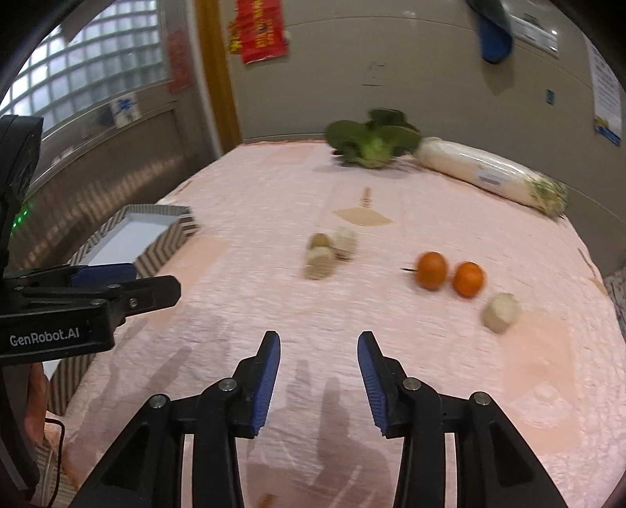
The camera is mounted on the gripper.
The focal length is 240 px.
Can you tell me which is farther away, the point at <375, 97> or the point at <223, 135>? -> point at <223, 135>
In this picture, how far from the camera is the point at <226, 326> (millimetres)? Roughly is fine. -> 196
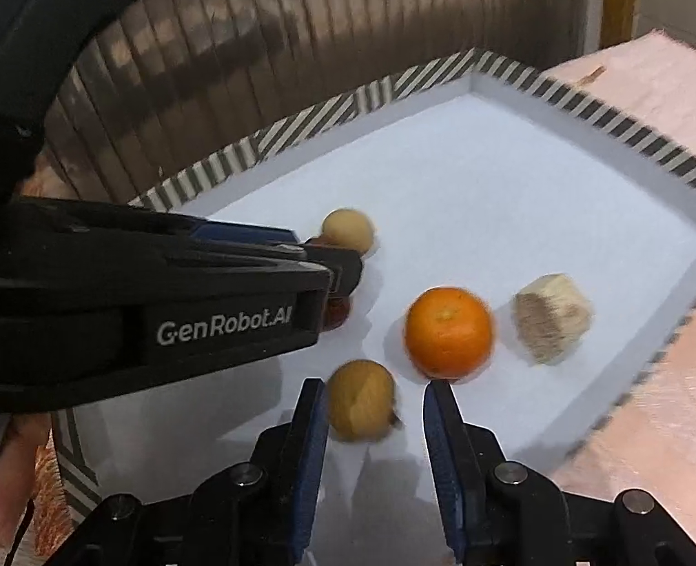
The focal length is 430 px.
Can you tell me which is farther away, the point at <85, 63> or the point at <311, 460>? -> point at <85, 63>
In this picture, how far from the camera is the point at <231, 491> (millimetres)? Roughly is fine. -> 73
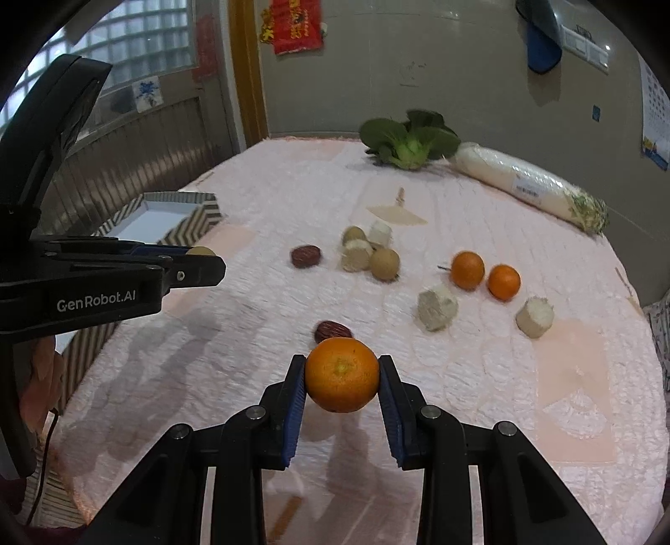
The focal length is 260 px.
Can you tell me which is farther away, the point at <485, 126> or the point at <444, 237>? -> point at <485, 126>
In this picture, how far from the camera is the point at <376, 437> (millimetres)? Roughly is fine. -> 136
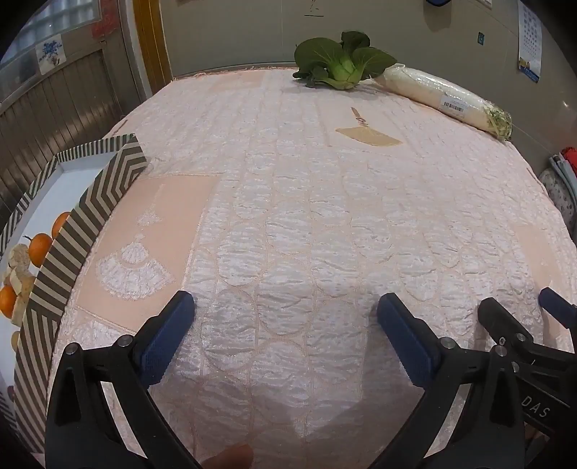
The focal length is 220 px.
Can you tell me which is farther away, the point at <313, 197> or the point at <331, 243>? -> point at <313, 197>
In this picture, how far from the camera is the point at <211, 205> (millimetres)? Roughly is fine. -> 154
